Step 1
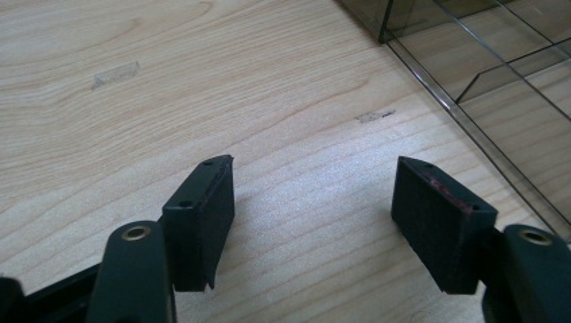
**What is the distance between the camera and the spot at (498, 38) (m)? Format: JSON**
{"estimate_m": 0.156}

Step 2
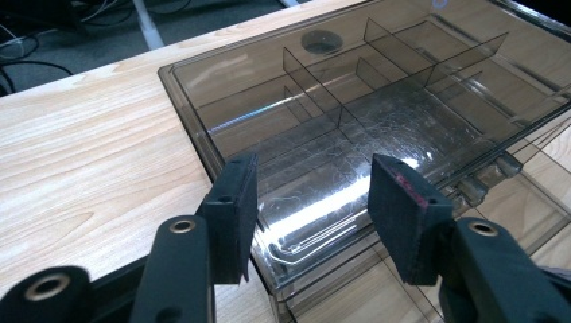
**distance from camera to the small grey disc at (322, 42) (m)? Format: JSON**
{"estimate_m": 0.206}

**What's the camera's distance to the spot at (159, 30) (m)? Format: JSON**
{"estimate_m": 1.451}

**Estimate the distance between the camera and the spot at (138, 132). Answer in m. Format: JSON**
{"estimate_m": 0.263}

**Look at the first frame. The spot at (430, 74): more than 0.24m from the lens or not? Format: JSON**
{"estimate": false}

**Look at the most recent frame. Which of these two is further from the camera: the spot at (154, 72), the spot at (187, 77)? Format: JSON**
{"estimate": "spot at (154, 72)"}

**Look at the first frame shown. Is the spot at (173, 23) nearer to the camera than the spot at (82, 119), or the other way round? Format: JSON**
{"estimate": "spot at (82, 119)"}

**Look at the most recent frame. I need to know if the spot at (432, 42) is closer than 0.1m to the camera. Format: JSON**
{"estimate": false}

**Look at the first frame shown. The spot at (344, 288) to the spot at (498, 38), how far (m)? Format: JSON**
{"estimate_m": 0.157}

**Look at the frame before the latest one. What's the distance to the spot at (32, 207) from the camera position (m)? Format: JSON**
{"estimate_m": 0.108}

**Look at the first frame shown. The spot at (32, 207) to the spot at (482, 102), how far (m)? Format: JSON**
{"estimate_m": 0.192}

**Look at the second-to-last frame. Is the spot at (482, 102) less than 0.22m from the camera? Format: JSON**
{"estimate": true}

